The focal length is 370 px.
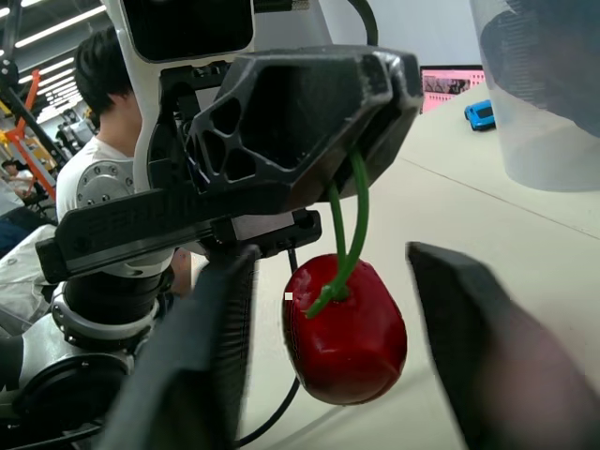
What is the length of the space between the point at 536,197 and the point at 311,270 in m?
0.405

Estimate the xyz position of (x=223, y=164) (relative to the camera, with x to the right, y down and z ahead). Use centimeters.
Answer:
(-1.8, -1.4, 8.4)

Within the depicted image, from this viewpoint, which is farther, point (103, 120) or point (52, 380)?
point (103, 120)

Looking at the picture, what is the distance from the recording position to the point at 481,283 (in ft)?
0.222

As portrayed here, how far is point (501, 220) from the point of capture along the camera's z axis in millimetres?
386

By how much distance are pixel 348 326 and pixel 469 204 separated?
0.400 metres

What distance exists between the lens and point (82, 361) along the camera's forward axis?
247mm

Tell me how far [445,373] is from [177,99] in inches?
4.39

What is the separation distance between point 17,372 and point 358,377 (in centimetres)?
26.7

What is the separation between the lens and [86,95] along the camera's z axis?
840 millimetres

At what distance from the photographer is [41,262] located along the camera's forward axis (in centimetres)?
9.6

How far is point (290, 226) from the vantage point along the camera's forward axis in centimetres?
12.3

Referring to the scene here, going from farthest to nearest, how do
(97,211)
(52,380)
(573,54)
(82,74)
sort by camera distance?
(82,74), (573,54), (52,380), (97,211)

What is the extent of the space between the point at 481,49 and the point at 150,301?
423 millimetres

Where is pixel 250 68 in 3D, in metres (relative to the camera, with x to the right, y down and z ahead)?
(-0.009, -0.028, 0.066)

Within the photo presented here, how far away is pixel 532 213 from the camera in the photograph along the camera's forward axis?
377 millimetres

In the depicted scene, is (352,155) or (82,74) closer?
(352,155)

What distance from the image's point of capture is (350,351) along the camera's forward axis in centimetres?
7.8

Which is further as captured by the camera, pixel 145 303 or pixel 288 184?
pixel 145 303

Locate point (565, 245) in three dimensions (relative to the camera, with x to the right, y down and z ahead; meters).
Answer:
(0.234, 0.017, 0.322)

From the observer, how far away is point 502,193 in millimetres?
423

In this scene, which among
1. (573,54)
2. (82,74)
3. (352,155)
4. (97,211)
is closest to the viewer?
(352,155)

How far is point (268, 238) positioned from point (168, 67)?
2.65 inches
